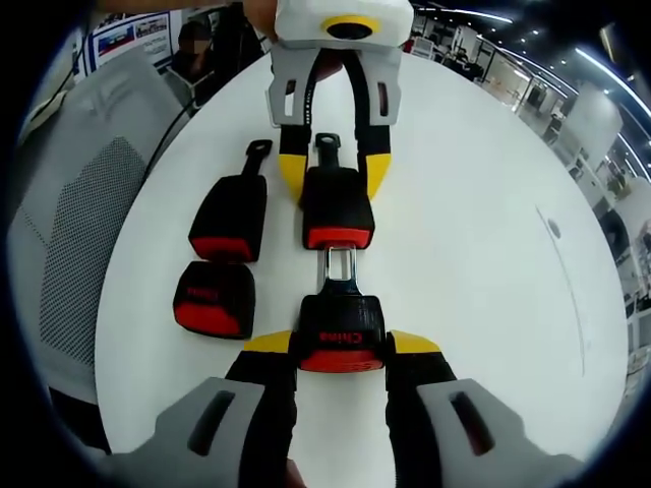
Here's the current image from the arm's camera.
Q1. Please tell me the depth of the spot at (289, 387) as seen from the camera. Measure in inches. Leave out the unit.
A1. 2.7

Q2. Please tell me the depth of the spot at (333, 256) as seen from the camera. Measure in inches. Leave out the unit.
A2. 6.2

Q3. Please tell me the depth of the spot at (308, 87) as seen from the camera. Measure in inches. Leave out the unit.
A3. 4.8

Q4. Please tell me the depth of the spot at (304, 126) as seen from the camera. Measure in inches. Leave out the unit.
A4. 5.3

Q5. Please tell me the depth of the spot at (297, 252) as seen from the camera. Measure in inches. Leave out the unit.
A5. 6.4

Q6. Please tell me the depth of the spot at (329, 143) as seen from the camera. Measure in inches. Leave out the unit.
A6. 8.6

